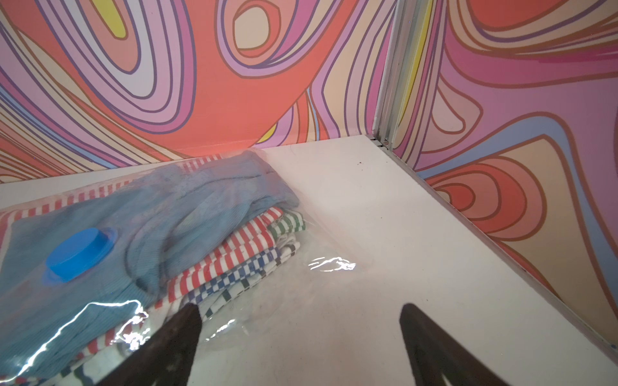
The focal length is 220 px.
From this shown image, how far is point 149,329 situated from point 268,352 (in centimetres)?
8.9

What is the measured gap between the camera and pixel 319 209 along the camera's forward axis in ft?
0.964

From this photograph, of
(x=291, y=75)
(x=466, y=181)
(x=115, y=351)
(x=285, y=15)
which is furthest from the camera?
(x=291, y=75)

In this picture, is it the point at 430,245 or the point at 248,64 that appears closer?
the point at 430,245

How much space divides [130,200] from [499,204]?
0.430 m

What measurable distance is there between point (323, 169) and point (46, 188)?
0.436 m

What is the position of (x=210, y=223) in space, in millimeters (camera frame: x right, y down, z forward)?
(-86, 27, 207)

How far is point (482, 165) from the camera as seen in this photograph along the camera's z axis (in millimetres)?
274

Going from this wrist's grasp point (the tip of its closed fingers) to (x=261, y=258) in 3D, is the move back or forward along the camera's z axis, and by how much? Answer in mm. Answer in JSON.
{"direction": "forward", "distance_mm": 110}

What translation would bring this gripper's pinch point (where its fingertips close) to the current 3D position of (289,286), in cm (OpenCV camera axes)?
(-1.1, 3.4, 11.5)

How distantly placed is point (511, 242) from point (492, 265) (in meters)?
0.049

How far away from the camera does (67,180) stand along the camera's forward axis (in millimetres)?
351

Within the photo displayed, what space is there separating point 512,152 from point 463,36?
0.150 m

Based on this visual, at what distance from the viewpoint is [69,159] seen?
386 millimetres

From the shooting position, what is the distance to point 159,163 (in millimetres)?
420

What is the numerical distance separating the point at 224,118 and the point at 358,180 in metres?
0.271

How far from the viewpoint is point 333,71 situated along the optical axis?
412mm

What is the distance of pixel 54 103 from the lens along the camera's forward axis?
343 millimetres

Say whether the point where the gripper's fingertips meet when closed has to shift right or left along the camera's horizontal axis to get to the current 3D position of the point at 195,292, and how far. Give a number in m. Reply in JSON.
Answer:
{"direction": "left", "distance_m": 0.086}

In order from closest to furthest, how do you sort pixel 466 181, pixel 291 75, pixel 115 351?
pixel 115 351 → pixel 466 181 → pixel 291 75

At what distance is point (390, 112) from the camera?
43.1 centimetres

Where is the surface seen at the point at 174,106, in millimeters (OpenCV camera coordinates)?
(-221, -143, 384)

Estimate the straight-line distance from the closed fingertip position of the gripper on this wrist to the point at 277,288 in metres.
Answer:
0.122

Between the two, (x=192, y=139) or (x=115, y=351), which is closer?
(x=115, y=351)

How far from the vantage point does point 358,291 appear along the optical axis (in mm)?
206

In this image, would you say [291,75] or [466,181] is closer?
[466,181]

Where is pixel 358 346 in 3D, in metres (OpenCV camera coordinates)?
(0.046, 0.114, 0.171)
